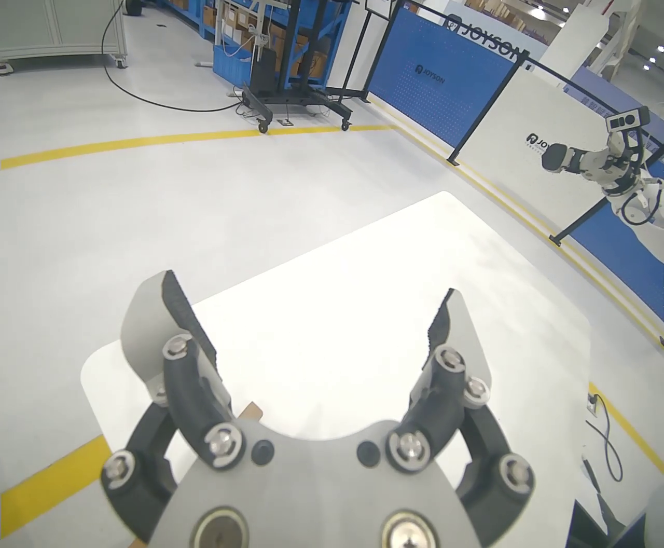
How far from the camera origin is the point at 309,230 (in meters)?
1.430

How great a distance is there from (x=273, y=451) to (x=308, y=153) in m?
2.178

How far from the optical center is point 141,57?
7.370 ft

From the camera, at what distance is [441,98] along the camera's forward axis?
2769mm

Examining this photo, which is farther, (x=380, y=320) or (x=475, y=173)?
(x=475, y=173)

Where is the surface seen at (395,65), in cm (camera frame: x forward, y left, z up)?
(296.3, -97.6, 266.1)

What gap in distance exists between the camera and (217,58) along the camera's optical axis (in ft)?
7.781

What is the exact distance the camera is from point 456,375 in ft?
0.267

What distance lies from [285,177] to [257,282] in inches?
57.82

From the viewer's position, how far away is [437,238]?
0.635 metres

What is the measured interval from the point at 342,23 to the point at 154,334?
11.620 feet

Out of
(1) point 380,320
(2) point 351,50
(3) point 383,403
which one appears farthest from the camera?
(2) point 351,50

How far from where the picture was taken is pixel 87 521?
1.762 ft

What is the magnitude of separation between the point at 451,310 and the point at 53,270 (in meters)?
1.287

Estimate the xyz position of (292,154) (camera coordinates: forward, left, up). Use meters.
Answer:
(1.886, 0.188, 0.944)

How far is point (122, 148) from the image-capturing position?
1.363m

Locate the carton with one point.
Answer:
(252,410)

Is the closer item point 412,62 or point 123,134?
point 123,134
